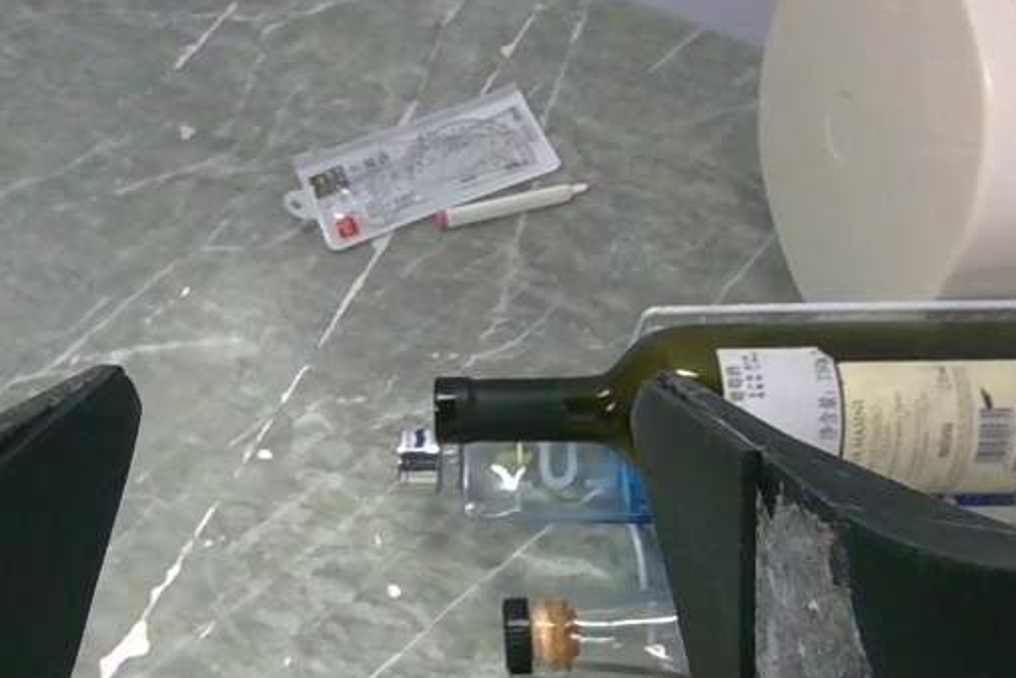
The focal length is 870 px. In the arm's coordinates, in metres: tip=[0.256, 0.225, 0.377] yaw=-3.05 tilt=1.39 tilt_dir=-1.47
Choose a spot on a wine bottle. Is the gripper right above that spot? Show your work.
Wine bottle: at (970, 406)
Going straight down, the gripper lands at: (435, 658)
Error right in the picture ≈ 0.214 m
Error up in the picture ≈ 0.071 m
Picture right, in the arm's axes = (cos(yaw), sin(yaw)) = (cos(-3.05), sin(-3.05)) = (-0.996, -0.091)
Picture up, in the arm's axes = (-sin(yaw), cos(yaw)) = (0.091, -0.996)
Move = error right × picture right + error up × picture up = 0.214 × (-0.996, -0.091) + 0.071 × (0.091, -0.996) = (-0.207, -0.090) m
Target = tip + move = (0.256, 0.225) + (-0.207, -0.090) = (0.049, 0.135) m
Distance to move = √((-0.207)² + (-0.090)²) = 0.226 m
Lined up (within 0.02 m)? 0.226 ≥ 0.02, so no
